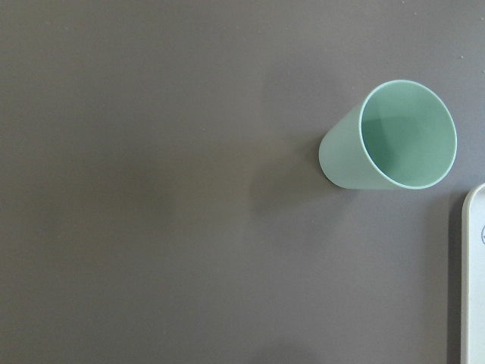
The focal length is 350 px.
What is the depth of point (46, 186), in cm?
25.4
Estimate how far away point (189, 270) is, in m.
0.270
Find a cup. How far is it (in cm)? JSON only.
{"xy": [395, 142], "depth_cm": 29.5}
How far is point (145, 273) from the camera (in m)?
0.262
